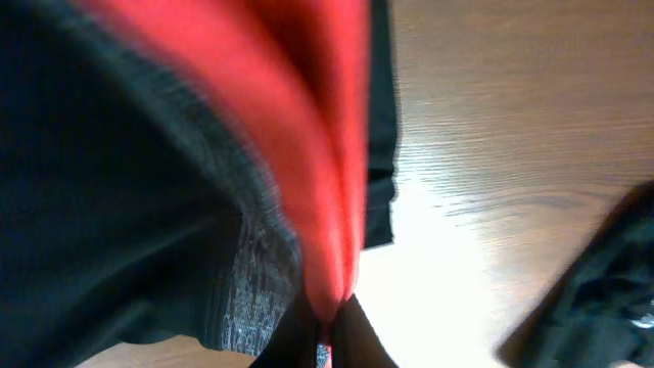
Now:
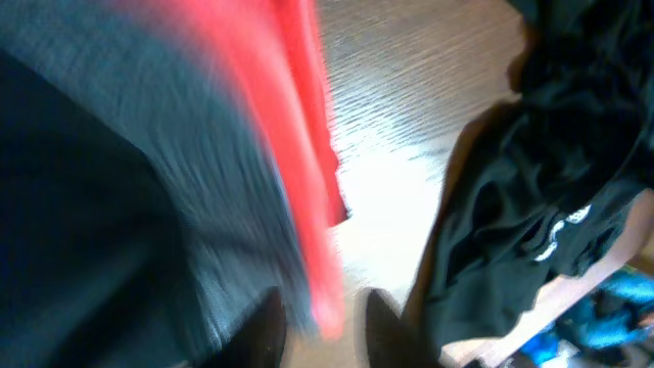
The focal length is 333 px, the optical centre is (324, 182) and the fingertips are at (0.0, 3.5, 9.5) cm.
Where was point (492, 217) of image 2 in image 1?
[625, 269]
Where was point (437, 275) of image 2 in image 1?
[563, 302]
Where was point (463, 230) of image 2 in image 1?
[599, 271]
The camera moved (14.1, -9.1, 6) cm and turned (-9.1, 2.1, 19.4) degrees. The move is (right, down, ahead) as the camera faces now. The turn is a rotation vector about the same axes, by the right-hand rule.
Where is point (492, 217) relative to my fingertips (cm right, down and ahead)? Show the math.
Same point in image 1: (625, 269)
Lens distortion: small
With the camera's turn undone = (625, 269) rotated by (9.1, -2.1, -19.4) degrees = (605, 115)
Shift in x = 605 − 492 = 113 px
Pixels from centre = 605 − 324 = 281 px
Depth = (focal length × move right − pixels from centre × move ahead) / shift = (333 × 14.1 − 281 × 6) / 113 = (4695.3 − 1686) / 113 = 3009.3 / 113 = 26.6 cm
Right of the camera = (x − centre x) × depth / focal length = (492 − 324) × 26.6 / 333 = 13.4 cm
Down from the camera = (y − centre y) × depth / focal length = (217 − 182) × 26.6 / 333 = 2.8 cm
From the fingertips = (right, down, depth) − fingertips = (13.4, 2.8, 26.6) − (0.0, 3.5, 9.5) = (13.4, -0.7, 17.1) cm
Is that point where the fingertips would close? no
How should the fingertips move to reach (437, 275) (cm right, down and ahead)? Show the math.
Same point in image 1: (563, 302)
Lens distortion: small
With the camera's turn undone = (563, 302) rotated by (9.1, -2.1, -19.4) degrees = (556, 165)
Shift in x = 556 − 437 = 119 px
Pixels from centre = 556 − 324 = 232 px
Depth = (focal length × move right − pixels from centre × move ahead) / shift = (333 × 14.1 − 232 × 6) / 119 = (4695.3 − 1392) / 119 = 3303.3 / 119 = 27.8 cm
Right of the camera ≈ 9.6 cm
Down from the camera ≈ 7.8 cm
From the fingertips = (right, down, depth) − fingertips = (9.6, 7.8, 27.8) − (0.0, 3.5, 9.5) = (9.6, 4.3, 18.3) cm
Is that point where the fingertips would close? no
